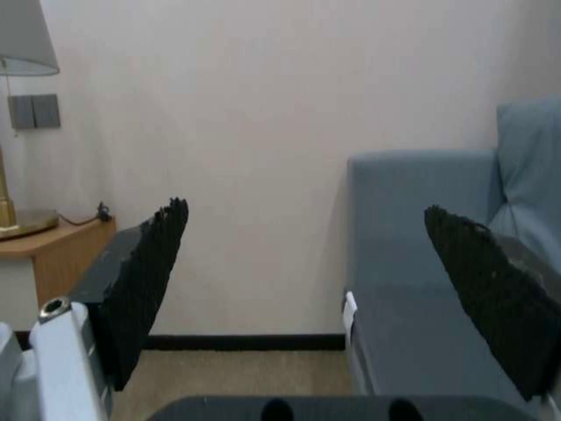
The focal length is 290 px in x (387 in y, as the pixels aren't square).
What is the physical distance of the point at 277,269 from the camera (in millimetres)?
1083

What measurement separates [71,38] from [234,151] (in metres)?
0.659

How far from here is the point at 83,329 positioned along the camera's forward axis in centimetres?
6.7

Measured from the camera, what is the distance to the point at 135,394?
3.089ft

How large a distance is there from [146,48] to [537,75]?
1.337 metres

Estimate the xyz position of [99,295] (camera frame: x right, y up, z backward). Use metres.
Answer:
(-0.047, -0.016, -0.073)

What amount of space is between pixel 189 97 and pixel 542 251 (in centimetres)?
106.7

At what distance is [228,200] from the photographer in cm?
106.1

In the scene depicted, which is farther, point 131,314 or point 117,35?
point 117,35

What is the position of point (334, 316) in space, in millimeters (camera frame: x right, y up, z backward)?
(207, -302, -1093)

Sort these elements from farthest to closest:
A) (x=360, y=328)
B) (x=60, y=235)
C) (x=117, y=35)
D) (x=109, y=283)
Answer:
(x=117, y=35)
(x=60, y=235)
(x=360, y=328)
(x=109, y=283)

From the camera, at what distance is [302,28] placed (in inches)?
38.44

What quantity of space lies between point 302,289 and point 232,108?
56.7 cm

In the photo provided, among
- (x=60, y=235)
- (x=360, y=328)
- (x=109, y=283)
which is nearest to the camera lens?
(x=109, y=283)

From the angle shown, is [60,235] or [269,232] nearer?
[60,235]

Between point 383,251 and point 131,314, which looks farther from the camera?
point 383,251

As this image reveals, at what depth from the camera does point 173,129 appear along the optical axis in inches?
40.89

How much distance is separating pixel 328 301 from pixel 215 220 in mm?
485

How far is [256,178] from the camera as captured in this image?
1047 mm

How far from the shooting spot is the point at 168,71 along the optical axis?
3.332 feet

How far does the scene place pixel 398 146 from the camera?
3.297 feet

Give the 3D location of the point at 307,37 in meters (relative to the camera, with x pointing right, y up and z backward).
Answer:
(0.093, 0.451, -0.979)

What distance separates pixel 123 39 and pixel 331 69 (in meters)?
0.741
